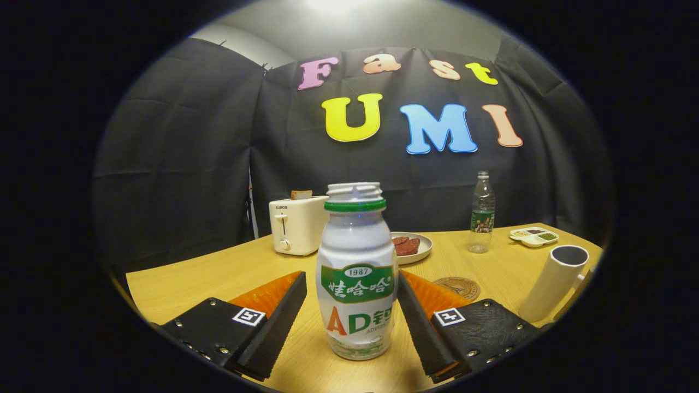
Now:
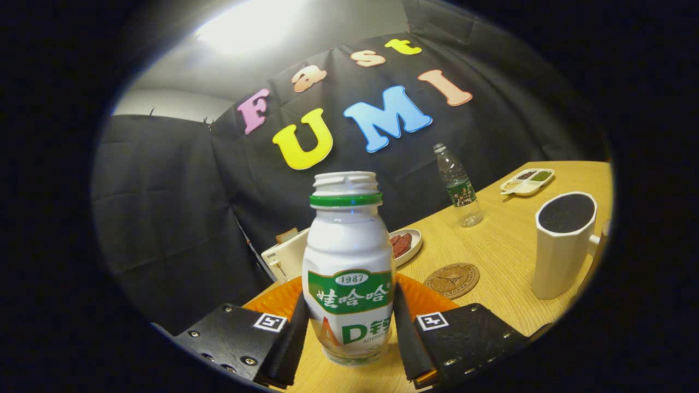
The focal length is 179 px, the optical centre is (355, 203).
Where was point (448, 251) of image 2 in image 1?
[453, 266]
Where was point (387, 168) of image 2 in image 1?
[417, 174]
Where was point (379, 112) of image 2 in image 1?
[433, 121]
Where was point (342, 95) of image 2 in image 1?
[406, 91]
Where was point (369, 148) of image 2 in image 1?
[409, 149]
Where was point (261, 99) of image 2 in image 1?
[327, 65]
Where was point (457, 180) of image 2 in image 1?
[485, 209]
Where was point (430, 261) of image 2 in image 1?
[435, 268]
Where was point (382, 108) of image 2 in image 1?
[438, 119]
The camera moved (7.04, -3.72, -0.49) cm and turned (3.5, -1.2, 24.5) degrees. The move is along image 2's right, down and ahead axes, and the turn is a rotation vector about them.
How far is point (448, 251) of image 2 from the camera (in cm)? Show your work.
Match in image 1: (453, 266)
Lens distortion: too large to triangulate
Depth ≈ 28.6 cm
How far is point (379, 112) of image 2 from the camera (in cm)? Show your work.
Match in image 1: (433, 121)
Lens distortion: too large to triangulate
Depth ≈ 74.3 cm
